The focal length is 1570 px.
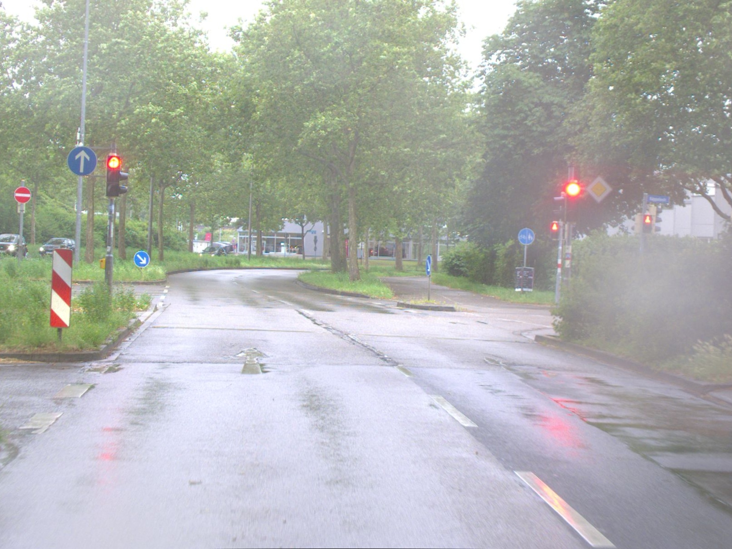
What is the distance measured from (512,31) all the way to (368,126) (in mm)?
10767

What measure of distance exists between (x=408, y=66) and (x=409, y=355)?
40.8m

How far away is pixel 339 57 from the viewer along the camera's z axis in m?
65.3

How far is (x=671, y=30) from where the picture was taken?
55557mm

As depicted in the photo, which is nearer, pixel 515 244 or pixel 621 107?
pixel 621 107

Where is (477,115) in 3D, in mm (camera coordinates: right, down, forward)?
(4889, -6883, 68584)

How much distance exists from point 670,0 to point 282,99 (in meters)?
16.4

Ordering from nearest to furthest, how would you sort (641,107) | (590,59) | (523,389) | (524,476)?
(524,476) < (523,389) < (641,107) < (590,59)

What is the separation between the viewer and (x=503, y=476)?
34.7 feet

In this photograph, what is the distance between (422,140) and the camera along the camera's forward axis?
76550 millimetres

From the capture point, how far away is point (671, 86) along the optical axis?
5628cm

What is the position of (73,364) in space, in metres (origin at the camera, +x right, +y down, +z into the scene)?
(-3.67, 1.13, 19.64)

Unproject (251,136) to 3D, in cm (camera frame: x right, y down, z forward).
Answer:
(-488, -583, 6654)

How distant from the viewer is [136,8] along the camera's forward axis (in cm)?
6453

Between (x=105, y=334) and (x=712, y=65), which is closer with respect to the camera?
(x=105, y=334)

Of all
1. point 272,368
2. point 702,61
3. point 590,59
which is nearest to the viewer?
point 272,368

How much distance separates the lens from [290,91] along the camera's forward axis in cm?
6226

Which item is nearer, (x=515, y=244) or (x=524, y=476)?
(x=524, y=476)

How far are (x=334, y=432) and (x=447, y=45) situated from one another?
50.8 meters

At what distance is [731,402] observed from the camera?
17.8 metres

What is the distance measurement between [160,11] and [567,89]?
58.5 ft

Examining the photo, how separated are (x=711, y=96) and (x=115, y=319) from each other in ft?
116

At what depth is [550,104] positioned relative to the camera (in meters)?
66.2
